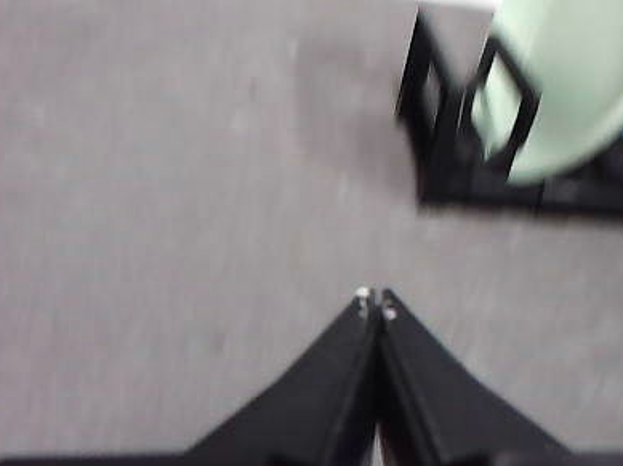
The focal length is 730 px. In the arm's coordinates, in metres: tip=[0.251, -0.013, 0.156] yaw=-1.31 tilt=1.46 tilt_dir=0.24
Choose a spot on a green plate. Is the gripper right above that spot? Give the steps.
Green plate: at (598, 7)
Spot straight below the gripper: below the image
Gap right in the image ≈ 0.147 m
Gap up in the image ≈ 0.355 m
Image right, in the arm's axes = (cos(yaw), sin(yaw)) = (cos(-1.31), sin(-1.31)) = (0.258, -0.966)
Image up, in the arm's axes = (-sin(yaw), cos(yaw)) = (0.966, 0.258)
Move = gap right * image right + gap up * image up = 0.147 * (0.258, -0.966) + 0.355 * (0.966, 0.258) = (0.381, -0.050) m
Goal = tip + move = (0.251, -0.013) + (0.381, -0.050) = (0.632, -0.063) m
Length of the move = sqrt(0.381^2 + (-0.050)^2) = 0.384 m
Lined up (within 0.02 m)? 0.384 >= 0.02, so no
